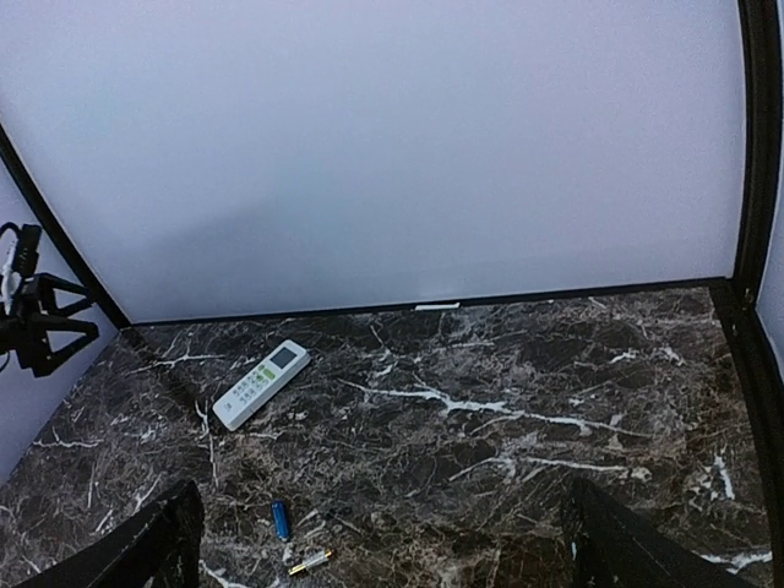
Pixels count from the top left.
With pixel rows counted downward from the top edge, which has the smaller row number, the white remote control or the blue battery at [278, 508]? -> the white remote control
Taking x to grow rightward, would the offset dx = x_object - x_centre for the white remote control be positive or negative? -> negative
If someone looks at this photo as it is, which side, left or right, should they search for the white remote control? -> left
